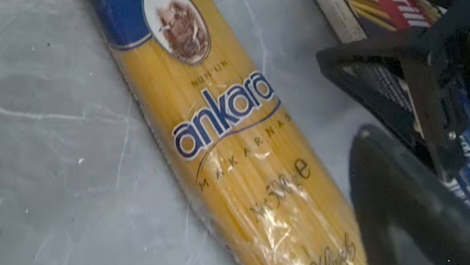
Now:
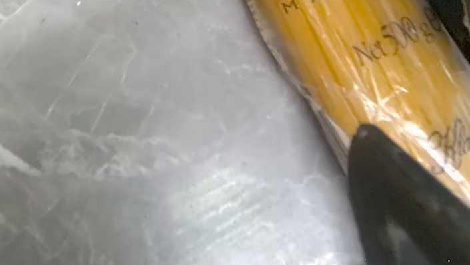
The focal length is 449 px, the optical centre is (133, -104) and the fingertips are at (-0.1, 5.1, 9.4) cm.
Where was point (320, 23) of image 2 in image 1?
[225, 193]
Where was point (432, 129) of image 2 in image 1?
[310, 260]
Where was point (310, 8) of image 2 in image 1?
[217, 183]
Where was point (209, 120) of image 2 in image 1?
out of view
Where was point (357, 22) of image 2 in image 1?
[250, 187]
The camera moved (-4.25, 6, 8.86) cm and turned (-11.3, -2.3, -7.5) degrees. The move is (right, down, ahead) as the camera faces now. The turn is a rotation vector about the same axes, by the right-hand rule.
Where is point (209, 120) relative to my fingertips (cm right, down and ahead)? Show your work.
Match in image 1: out of view, so can't triangulate
Estimated depth ≈ 17.6 cm
Right of the camera ≈ 3.0 cm
Down from the camera ≈ 8.2 cm
Offset = (right, down, depth) − fingertips = (3.0, 8.2, 17.6) − (-0.1, 5.1, 9.4) = (3.1, 3.1, 8.2) cm
Is that point where the fingertips would close? no
